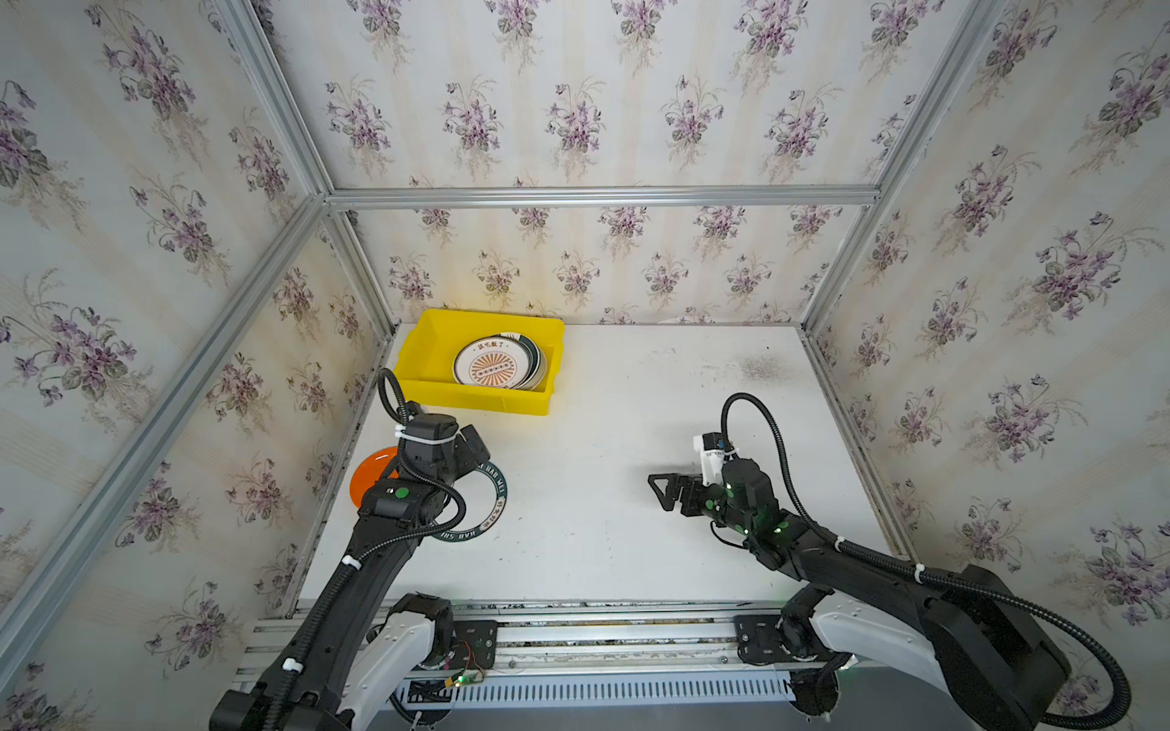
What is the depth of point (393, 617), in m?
0.62
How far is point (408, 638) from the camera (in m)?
0.58
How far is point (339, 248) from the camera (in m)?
1.03
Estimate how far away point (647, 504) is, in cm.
90.2
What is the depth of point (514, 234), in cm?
110.6
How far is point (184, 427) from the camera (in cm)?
59.8
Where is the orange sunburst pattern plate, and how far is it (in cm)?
(495, 362), 108.0 cm
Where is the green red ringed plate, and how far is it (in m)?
(535, 373), 1.067 m
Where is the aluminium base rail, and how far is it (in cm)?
(640, 630), 76.8 cm
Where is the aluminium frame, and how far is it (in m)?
(137, 462), 0.531 m
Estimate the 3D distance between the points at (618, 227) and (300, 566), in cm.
99.7
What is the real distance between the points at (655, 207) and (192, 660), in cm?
116.5
